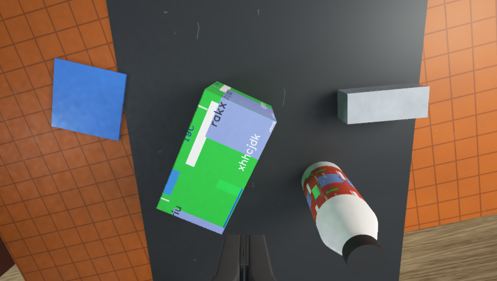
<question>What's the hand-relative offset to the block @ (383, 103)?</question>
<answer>0.139 meters right, 0.049 meters up, 0.170 meters forward.</answer>
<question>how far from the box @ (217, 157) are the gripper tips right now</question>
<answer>0.126 meters.</answer>
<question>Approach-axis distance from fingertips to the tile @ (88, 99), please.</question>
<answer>0.211 meters.</answer>
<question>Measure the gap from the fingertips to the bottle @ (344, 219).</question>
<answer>0.130 meters.</answer>
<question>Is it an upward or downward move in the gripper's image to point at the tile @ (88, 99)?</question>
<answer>Up.</answer>
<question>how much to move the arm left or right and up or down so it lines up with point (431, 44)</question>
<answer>0.201 meters right, 0.108 meters up.</answer>
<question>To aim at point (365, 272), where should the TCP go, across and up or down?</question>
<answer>0.091 meters right, 0.066 meters down.</answer>
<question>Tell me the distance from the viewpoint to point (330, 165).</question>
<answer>0.344 meters.</answer>
